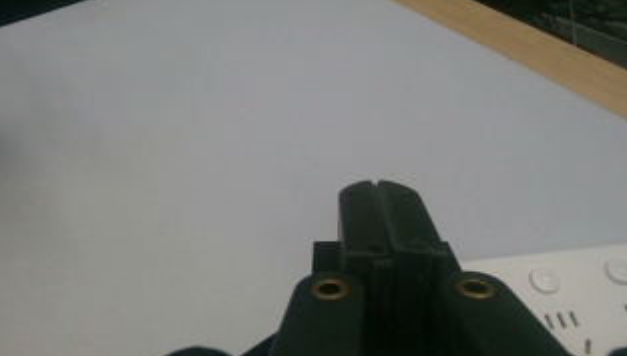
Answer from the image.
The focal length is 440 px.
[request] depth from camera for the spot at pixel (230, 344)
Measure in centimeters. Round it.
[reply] 24 cm
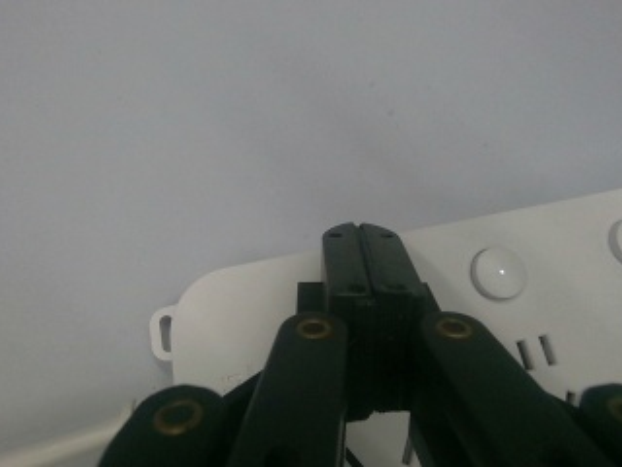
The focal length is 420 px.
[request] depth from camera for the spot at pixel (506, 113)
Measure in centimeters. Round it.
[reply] 17 cm
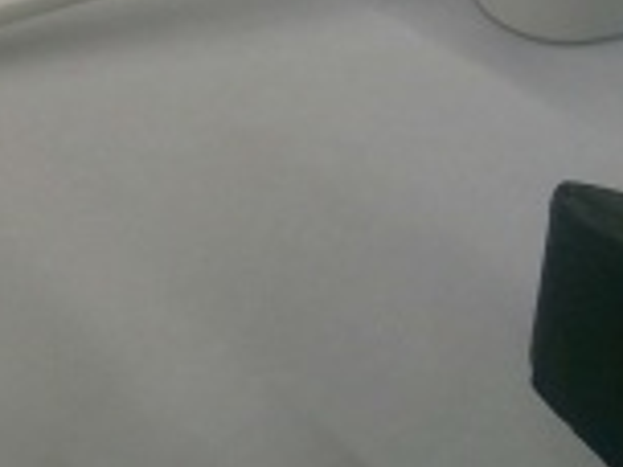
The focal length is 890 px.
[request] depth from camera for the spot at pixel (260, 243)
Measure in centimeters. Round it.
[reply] 16 cm
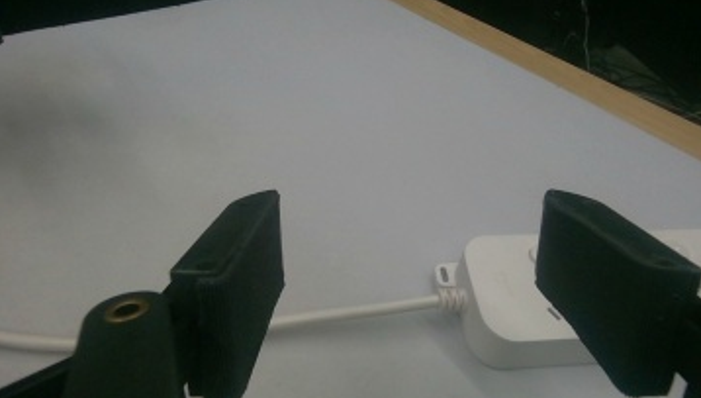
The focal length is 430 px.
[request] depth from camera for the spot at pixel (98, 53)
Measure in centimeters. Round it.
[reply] 44 cm
